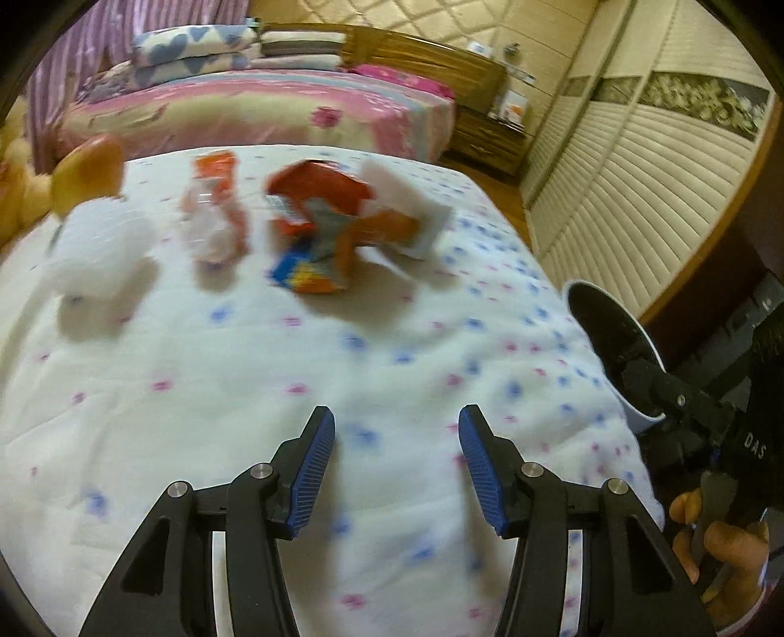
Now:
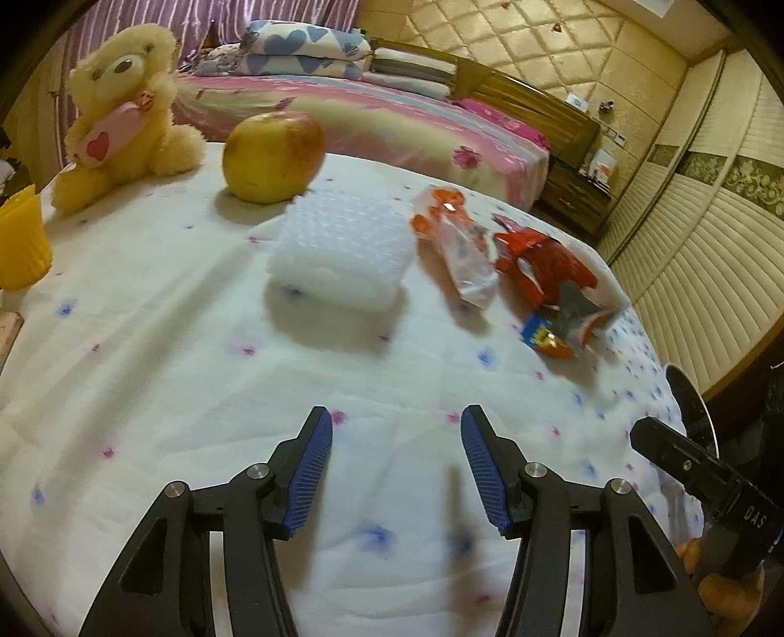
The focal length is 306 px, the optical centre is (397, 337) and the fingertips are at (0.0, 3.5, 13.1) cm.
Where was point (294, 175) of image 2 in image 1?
[86, 196]
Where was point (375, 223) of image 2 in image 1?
[109, 223]
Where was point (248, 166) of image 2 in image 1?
[62, 200]
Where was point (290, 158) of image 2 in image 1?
[82, 182]
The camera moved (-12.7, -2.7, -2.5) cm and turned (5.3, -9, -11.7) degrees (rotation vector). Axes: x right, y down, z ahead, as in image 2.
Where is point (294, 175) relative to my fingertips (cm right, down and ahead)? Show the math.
Same point in image 1: (86, 196)
Lens distortion: too large to triangulate
Estimated depth ≈ 22.0 cm
Right of the camera ≈ -8.7 cm
Down from the camera ≈ -13.6 cm
From the fingertips = (right, down, depth) − fingertips = (-8.7, -13.6, 22.0) − (0.0, 3.5, 13.1) = (-8.7, -17.1, 8.9) cm
Between the fingers? no
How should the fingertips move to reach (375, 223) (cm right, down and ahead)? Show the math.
Same point in image 1: (109, 223)
Lens distortion: too large to triangulate
Estimated depth ≈ 17.0 cm
Right of the camera ≈ -1.3 cm
Down from the camera ≈ -6.6 cm
From the fingertips = (right, down, depth) − fingertips = (-1.3, -6.6, 17.0) − (0.0, 3.5, 13.1) = (-1.3, -10.1, 3.9) cm
Between the fingers? no
